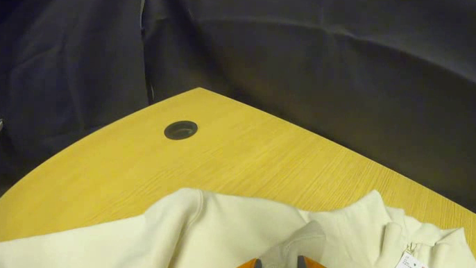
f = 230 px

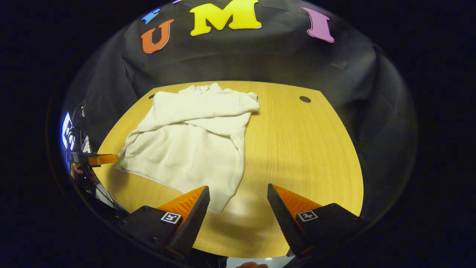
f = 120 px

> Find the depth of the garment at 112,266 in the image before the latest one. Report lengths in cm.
14.8
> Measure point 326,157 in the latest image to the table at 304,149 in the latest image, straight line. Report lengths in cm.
7.4
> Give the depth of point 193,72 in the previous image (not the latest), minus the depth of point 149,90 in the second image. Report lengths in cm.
-16.6
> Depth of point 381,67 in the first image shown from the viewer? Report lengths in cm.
24.1
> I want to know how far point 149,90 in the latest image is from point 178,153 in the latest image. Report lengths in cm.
87.8
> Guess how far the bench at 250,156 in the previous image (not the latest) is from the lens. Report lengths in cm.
31.3
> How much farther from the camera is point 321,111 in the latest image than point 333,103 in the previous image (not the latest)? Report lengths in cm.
7.6
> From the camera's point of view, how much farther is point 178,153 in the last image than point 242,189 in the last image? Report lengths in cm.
5.5
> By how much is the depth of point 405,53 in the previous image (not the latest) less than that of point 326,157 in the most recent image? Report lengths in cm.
4.8
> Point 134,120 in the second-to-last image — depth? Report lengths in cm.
42.4
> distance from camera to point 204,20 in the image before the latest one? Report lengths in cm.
43.9
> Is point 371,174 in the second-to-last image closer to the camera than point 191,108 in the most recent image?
yes
